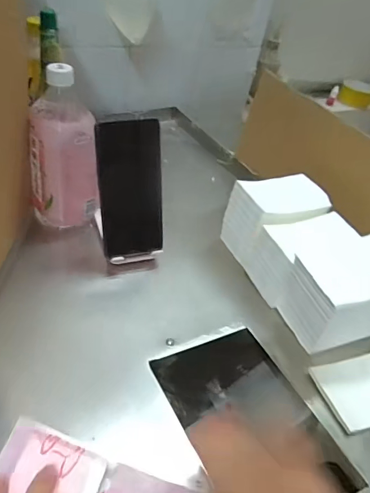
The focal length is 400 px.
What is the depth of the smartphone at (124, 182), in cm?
47.5
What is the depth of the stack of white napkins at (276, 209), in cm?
52.3
